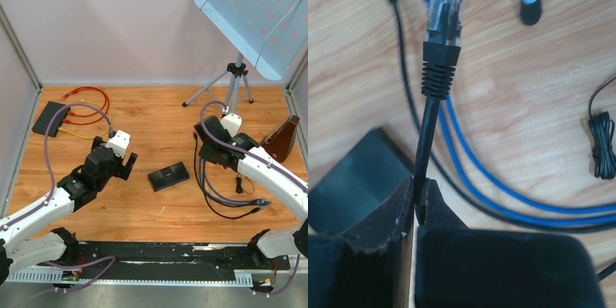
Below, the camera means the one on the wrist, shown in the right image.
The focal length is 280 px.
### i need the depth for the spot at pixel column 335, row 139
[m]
Close to 0.305 metres.

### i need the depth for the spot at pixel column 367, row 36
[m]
Close to 0.283 metres.

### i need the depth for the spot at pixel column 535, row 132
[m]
Close to 0.287 metres.

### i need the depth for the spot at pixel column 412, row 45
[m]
Close to 0.281 metres.

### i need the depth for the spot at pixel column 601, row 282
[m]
Close to 0.310 metres.

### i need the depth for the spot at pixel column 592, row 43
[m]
Close to 0.269 metres.

